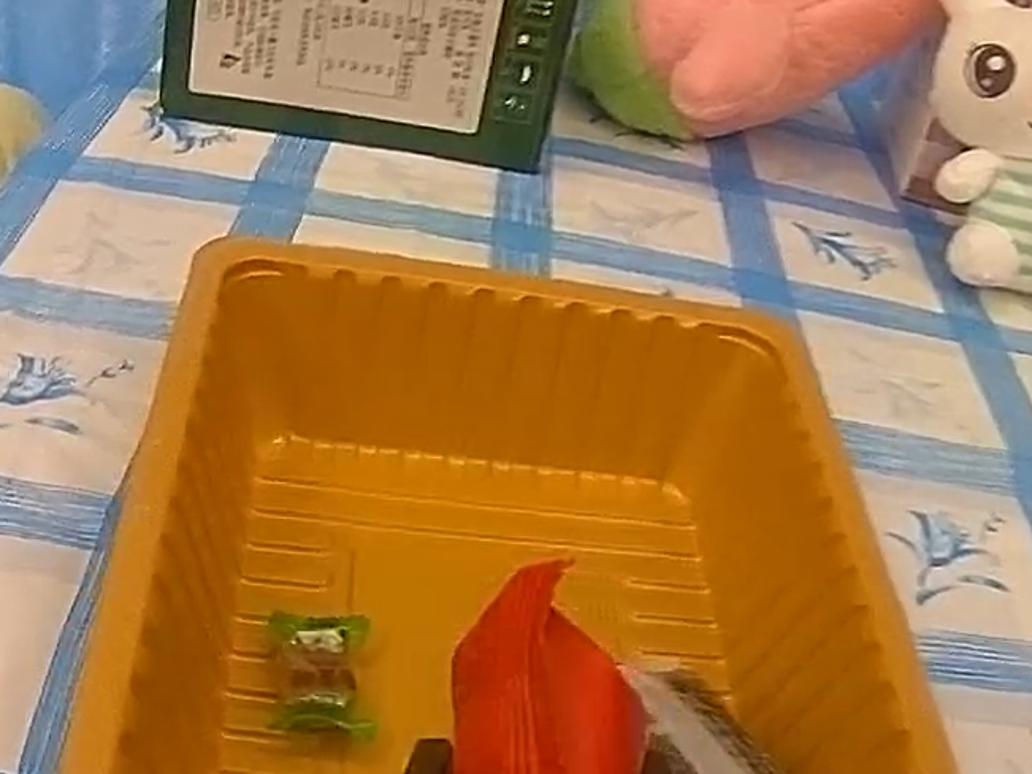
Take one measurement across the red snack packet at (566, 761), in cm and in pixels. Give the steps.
Actual size ≈ 2.0 cm
Edge pixels: (454, 761), (639, 761)
Apparent size = 639 - 454 = 185 px
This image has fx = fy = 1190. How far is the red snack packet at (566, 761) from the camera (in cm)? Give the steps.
Depth = focal length * actual size / apparent size = 1190 * 2.0 / 185 = 12.9 cm
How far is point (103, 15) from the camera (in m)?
1.016
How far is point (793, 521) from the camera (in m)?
0.375
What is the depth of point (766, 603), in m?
0.374
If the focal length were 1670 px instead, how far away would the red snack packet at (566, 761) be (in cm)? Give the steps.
Depth = focal length * actual size / apparent size = 1670 * 2.0 / 185 = 18.1 cm
